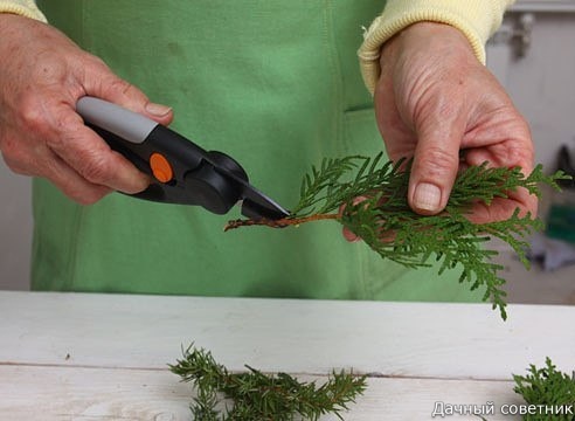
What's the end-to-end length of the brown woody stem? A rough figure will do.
0.07 m

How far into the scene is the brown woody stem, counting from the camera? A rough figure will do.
0.68 m

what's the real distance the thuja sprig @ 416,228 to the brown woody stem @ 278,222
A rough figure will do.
0.09 m

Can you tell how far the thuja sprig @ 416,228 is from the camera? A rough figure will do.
0.65 m

